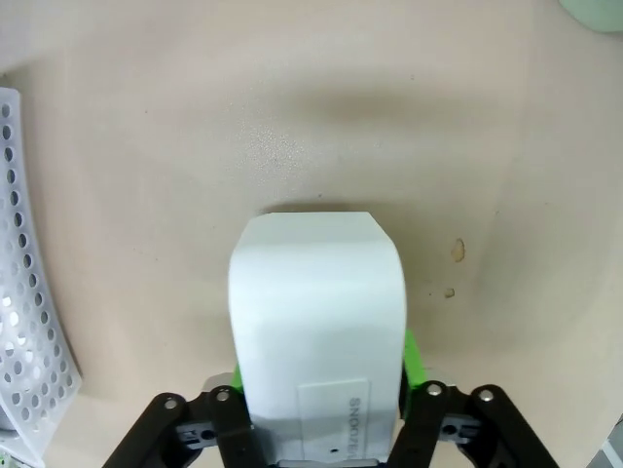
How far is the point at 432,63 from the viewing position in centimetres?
12.7

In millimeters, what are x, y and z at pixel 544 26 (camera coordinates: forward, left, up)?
(116, -108, 101)

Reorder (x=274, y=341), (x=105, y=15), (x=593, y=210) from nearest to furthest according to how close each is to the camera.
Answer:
(x=274, y=341)
(x=105, y=15)
(x=593, y=210)

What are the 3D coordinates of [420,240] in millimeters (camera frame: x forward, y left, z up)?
(152, -48, 1)

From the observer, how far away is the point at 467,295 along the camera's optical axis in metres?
0.161

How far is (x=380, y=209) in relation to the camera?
0.488ft

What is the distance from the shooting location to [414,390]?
11.4 cm

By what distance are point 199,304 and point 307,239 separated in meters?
0.088

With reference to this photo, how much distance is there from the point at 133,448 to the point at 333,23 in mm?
169

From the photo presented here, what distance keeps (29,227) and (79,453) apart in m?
0.224

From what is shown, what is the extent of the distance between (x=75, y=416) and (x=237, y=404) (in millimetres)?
211

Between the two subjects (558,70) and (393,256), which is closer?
(393,256)

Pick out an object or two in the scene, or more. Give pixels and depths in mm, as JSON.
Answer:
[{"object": "box", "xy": [316, 292], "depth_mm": 94}, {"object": "perforated basket wall", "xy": [24, 292], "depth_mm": 149}]

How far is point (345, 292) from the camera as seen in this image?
0.095 m

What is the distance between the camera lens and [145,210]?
15.3 centimetres

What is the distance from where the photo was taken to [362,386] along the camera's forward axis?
10.2cm

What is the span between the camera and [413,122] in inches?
5.35

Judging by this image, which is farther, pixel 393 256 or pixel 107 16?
pixel 107 16
